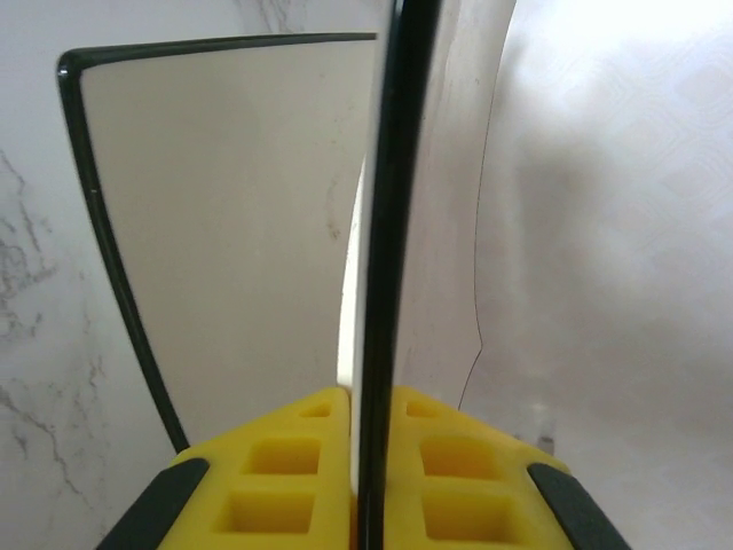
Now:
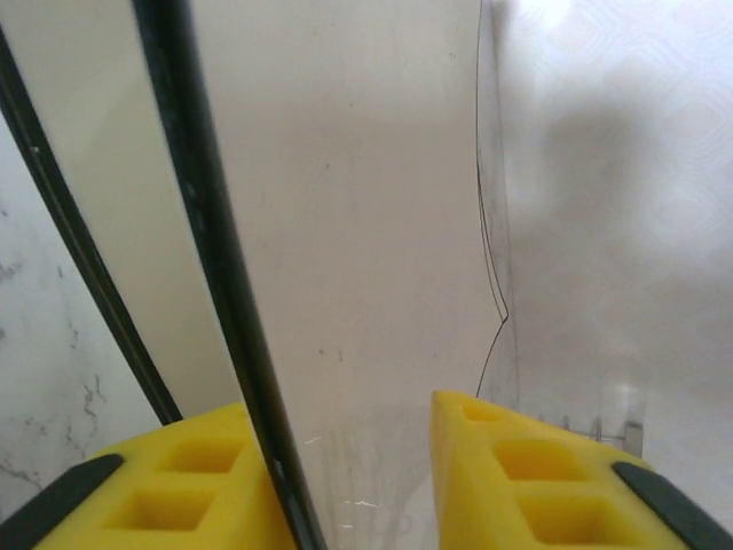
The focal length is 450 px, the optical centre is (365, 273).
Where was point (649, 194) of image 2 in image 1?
[554, 238]
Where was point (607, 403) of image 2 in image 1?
[524, 421]
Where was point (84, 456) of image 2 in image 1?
[85, 419]
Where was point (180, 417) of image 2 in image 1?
[157, 396]
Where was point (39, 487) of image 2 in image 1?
[53, 437]
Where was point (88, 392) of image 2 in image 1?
[93, 368]
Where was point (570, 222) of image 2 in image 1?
[492, 259]
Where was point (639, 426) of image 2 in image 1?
[551, 440]
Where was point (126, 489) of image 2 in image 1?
on the gripper
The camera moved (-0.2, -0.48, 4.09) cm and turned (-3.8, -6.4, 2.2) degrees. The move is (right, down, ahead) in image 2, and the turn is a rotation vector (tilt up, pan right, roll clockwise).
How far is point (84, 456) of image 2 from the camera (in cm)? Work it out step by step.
Match in image 1: (85, 419)
Lens distortion: small
Corrected for the turn = (85, 419) rotated by (3.8, 6.4, -2.2) degrees = (160, 388)
Parallax in x = 160 − 84 = 76 px
Pixels from centre = 160 − 365 = -205 px
Depth = (focal length × move right − pixels from centre × move ahead) / parallax = (450 × (-0.2) − (-205) × 4.09) / 76 = (-90 − (-838.45)) / 76 = 748.45 / 76 = 9.8 cm
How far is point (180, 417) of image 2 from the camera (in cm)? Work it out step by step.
Match in image 1: (157, 396)
Lens distortion: small
Corrected for the turn = (157, 396) rotated by (3.8, 6.4, -2.2) degrees = (222, 366)
Parallax in y = 366 − 417 = -51 px
Pixels from centre = 366 − 273 = 93 px
Depth = (focal length × move down − pixels from centre × move ahead) / parallax = (450 × (-0.48) − 93 × 4.09) / (-51) = (-216 − 380.37) / (-51) = -596.37 / (-51) = 11.7 cm
